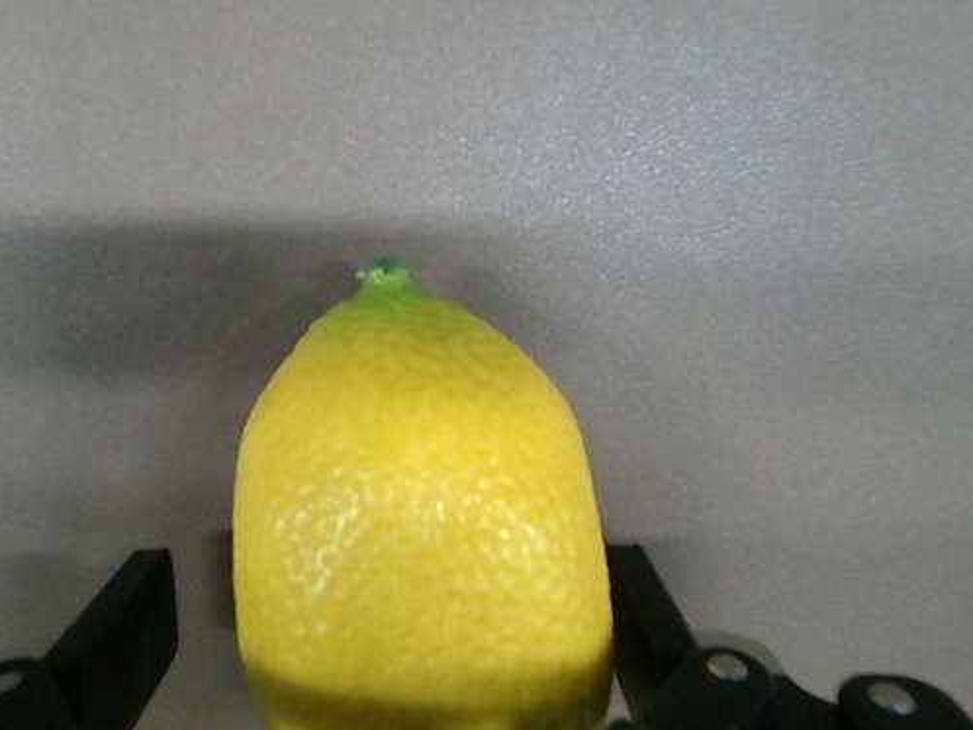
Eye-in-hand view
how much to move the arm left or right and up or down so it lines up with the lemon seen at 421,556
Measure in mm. right by 8 millimeters; up by 32 millimeters
